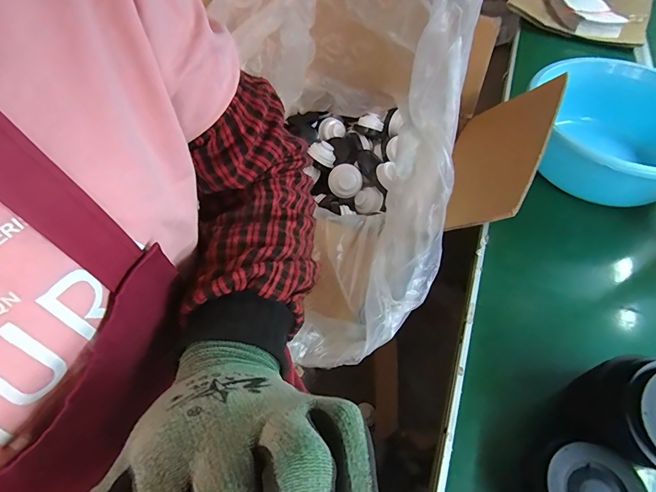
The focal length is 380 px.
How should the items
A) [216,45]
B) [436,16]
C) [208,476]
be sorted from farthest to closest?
[436,16]
[216,45]
[208,476]

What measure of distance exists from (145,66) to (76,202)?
0.08 meters

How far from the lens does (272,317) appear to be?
0.857ft

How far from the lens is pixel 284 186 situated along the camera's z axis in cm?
33.6

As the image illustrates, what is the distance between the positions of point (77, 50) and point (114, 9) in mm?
29

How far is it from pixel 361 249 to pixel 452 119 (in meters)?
0.27

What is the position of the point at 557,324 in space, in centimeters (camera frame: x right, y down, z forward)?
(38.0, 12.9, 63.2)

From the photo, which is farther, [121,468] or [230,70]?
[230,70]

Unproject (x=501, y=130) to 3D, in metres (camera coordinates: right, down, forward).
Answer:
(0.375, -0.250, 0.823)

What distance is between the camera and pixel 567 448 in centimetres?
44.3

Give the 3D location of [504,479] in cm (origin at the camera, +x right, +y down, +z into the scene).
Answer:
(23.6, 31.1, 50.9)

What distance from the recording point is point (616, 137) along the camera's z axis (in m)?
0.81

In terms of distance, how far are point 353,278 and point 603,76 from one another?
2.133 feet

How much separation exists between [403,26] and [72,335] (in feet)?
2.27

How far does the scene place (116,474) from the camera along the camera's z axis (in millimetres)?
165

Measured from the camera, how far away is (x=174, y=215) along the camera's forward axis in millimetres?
258

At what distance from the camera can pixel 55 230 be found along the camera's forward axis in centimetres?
18.0

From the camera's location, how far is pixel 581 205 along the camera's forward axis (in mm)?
759

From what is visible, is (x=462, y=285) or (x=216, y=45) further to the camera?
(x=462, y=285)

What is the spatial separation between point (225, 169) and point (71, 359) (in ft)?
0.56

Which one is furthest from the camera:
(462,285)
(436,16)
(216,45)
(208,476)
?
(462,285)

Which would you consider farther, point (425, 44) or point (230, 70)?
point (425, 44)

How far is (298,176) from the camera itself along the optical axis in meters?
0.36
